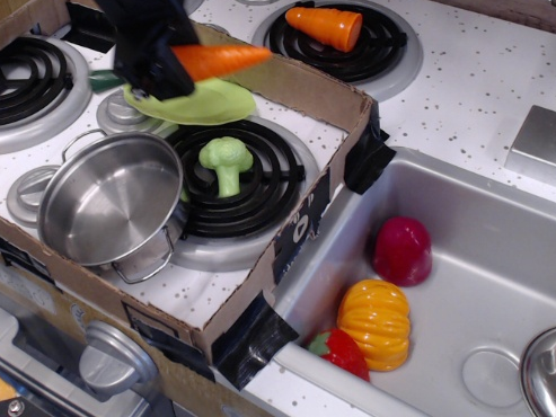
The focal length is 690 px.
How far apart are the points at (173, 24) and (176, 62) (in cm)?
3.8
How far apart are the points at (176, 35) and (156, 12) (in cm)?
6.2
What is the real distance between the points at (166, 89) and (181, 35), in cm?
4.0
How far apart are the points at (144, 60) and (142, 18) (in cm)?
2.4
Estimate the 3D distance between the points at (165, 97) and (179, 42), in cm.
4.1
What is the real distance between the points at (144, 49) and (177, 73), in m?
0.027
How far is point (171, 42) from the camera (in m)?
0.464
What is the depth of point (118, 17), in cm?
40.3
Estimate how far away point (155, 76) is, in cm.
41.9
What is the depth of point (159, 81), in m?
0.438
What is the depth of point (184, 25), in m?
0.448
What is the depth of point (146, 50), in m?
0.409
